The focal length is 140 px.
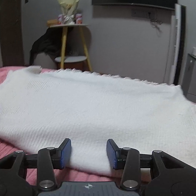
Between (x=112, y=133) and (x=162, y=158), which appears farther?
(x=112, y=133)

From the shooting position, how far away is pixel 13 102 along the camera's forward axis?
217 mm

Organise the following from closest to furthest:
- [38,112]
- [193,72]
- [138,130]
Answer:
[138,130] → [38,112] → [193,72]

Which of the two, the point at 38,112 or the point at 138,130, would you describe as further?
the point at 38,112

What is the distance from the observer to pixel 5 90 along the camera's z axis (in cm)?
24.3

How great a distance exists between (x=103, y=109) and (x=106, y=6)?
1.709m

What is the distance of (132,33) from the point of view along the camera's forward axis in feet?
4.899

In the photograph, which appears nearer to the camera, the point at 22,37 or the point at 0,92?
the point at 0,92

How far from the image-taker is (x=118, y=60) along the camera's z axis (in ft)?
5.612

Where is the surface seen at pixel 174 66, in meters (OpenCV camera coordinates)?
(0.715, -0.305, 1.170)

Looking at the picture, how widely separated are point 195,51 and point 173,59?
0.278 m

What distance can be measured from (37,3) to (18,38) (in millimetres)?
806

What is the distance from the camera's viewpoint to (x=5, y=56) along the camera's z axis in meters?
2.586

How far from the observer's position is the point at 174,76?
1.201 m

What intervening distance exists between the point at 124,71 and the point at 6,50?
8.321 feet

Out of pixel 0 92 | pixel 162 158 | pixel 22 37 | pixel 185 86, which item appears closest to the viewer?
pixel 162 158

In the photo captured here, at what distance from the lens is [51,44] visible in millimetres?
1636

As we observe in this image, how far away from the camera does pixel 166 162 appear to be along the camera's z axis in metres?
0.077

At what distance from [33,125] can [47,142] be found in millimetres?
31

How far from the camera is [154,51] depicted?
1473mm

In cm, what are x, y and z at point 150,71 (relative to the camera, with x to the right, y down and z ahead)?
(61.8, -32.5, 159.2)

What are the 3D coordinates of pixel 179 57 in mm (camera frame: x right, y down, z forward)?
(747, -376, 1110)

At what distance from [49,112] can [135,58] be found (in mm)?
1596
